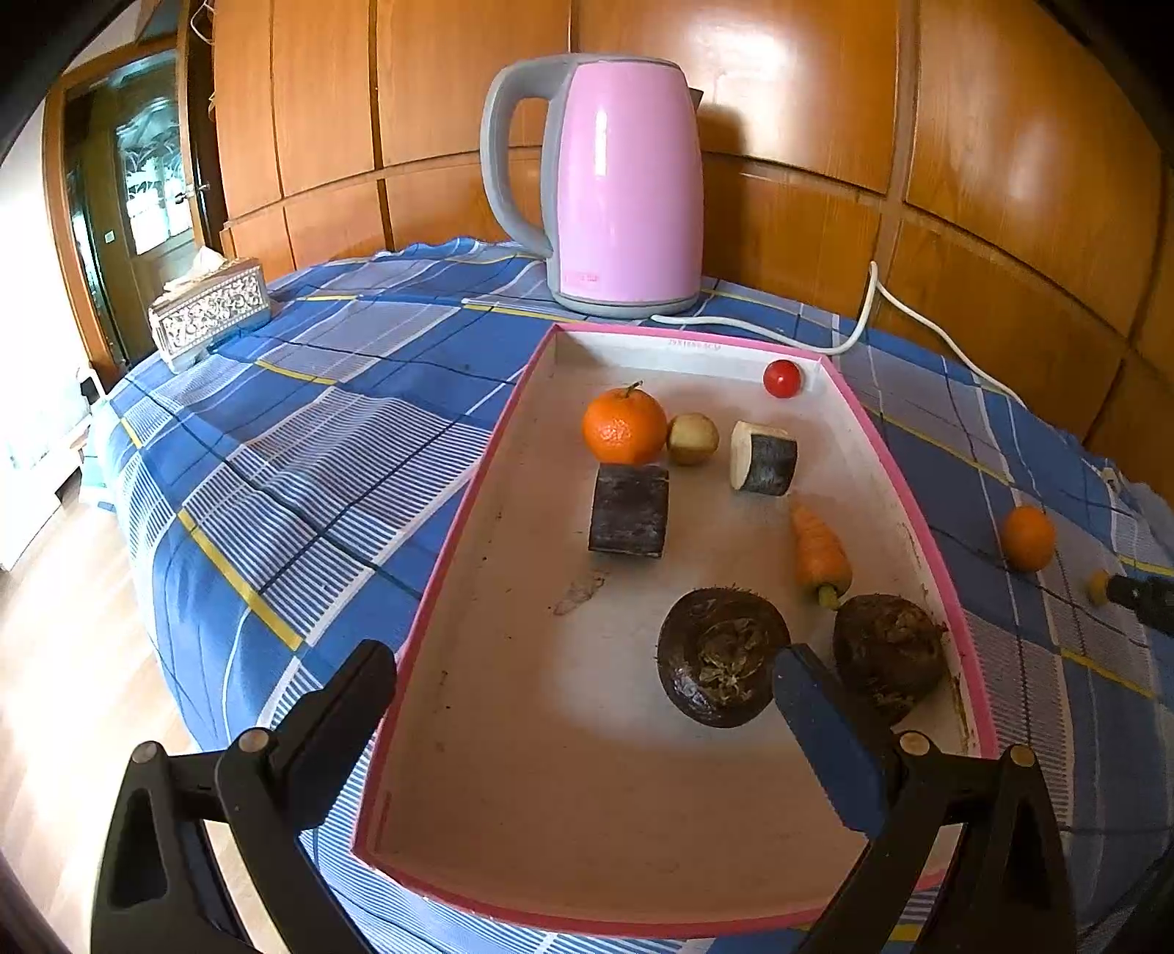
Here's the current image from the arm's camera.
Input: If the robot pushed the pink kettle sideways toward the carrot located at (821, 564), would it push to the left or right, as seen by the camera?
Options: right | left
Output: right
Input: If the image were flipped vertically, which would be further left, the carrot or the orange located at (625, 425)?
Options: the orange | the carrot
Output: the orange
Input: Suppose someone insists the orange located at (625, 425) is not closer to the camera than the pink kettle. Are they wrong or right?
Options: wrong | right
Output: wrong
